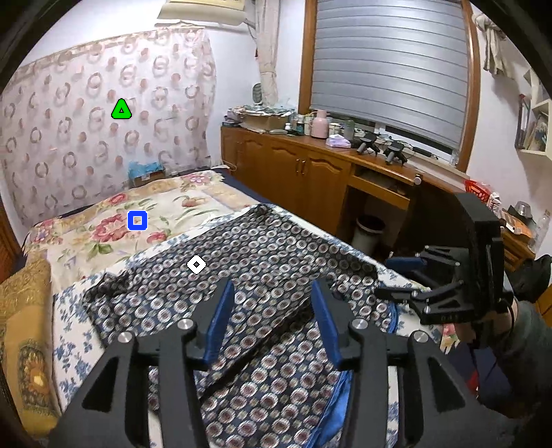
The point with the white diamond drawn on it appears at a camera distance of 0.33 meters.
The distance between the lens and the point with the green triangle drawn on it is 1.27 meters.
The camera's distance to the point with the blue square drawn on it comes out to 0.91 meters.
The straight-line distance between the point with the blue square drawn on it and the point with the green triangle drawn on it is 1.25 meters.
